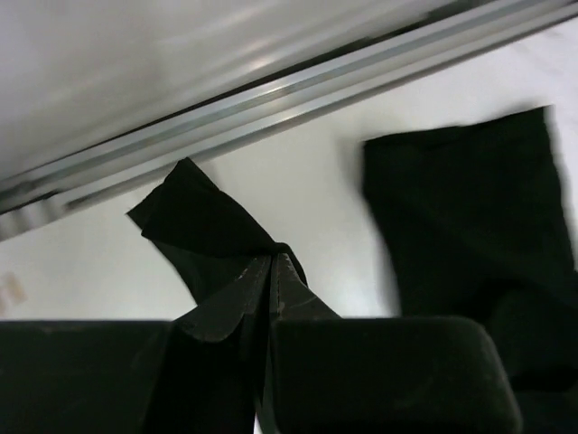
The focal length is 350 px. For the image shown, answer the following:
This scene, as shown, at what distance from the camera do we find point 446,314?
0.353 m

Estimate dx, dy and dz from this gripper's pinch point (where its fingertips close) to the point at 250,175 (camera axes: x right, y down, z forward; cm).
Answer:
(-3.3, -6.1, 19.1)

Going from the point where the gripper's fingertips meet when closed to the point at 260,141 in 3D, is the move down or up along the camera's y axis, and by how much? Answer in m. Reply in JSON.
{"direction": "up", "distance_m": 0.094}

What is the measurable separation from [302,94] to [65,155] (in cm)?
24.3

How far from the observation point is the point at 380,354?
3.2cm

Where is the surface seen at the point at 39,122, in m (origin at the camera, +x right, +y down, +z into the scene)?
(-0.210, -0.083, 0.291)

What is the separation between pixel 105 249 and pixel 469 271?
356mm

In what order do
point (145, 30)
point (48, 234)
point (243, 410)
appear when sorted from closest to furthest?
point (243, 410) < point (145, 30) < point (48, 234)

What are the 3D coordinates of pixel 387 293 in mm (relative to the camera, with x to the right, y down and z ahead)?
(96, 71, 353)

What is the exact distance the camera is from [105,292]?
1.105ft

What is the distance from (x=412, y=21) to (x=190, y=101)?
0.242 m

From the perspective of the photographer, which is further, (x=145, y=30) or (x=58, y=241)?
(x=58, y=241)

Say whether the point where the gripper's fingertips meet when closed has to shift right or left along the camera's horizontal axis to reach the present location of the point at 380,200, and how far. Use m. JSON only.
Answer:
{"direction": "right", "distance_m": 0.093}

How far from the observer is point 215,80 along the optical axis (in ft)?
1.128

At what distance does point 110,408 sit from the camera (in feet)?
0.095

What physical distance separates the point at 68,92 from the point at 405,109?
0.294 meters

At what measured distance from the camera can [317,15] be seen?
0.309m

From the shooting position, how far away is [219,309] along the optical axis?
85 millimetres

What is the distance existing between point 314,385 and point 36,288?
1.292 ft

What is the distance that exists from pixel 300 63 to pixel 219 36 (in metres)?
0.106

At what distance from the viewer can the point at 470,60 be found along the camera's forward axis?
0.349 meters

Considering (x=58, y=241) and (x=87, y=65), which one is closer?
(x=87, y=65)

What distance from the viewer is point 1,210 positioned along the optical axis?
13.40 inches

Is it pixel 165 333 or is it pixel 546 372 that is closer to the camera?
pixel 165 333

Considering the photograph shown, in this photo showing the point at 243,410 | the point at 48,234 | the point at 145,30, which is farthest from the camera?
the point at 48,234

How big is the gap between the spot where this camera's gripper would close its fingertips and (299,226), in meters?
0.196

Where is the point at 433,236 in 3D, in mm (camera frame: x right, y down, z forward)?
(140, 14, 348)
